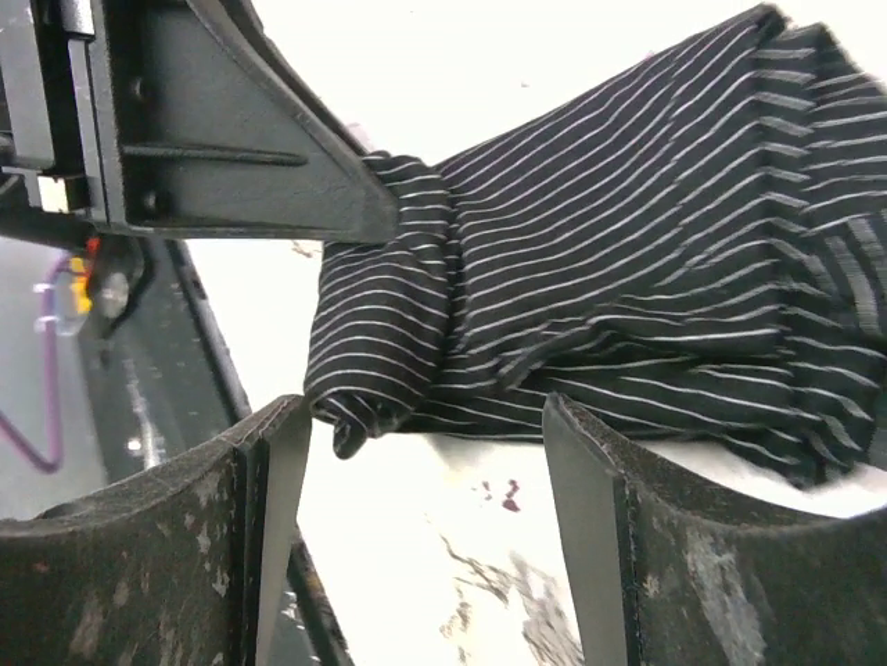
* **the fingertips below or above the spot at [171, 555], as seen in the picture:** above
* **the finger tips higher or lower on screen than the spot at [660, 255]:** lower
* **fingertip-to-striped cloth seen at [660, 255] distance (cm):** 7.3
